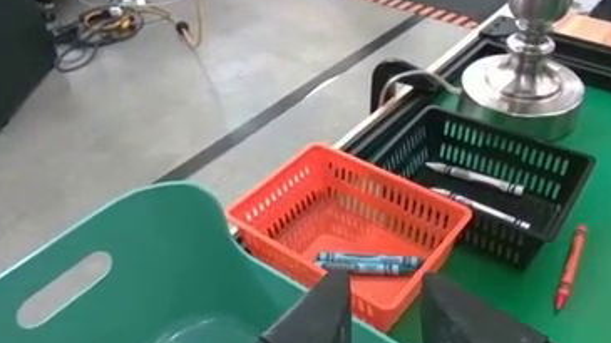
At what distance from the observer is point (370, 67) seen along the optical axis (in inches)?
92.38

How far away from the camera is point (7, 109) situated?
7.305 ft

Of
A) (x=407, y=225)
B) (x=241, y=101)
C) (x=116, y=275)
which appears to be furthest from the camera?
(x=241, y=101)

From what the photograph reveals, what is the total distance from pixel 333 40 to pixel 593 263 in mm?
2264

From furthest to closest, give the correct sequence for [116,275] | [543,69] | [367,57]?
[367,57]
[543,69]
[116,275]

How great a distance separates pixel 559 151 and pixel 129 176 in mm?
1670

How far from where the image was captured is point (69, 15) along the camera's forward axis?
9.607 feet

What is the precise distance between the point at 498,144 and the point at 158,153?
1669 millimetres

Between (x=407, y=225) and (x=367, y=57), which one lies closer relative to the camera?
(x=407, y=225)

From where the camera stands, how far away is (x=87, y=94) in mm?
2350

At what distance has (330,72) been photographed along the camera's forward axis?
2.335 m

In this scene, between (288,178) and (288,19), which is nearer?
(288,178)

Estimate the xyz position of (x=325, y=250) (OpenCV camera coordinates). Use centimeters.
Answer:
(1.7, 6.5, 44.4)

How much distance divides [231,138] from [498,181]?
1.619 meters

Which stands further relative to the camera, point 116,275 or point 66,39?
point 66,39

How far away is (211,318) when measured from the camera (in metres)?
0.397

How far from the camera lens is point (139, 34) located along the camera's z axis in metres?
2.761

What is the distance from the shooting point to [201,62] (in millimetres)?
2503

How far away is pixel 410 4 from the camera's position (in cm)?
282.4

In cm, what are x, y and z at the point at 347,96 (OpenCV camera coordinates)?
(17.0, -29.8, 218.1)

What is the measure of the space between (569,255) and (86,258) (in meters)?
0.356

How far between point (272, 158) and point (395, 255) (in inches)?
58.63

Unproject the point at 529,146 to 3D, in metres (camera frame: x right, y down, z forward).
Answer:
(0.195, -0.022, 0.461)
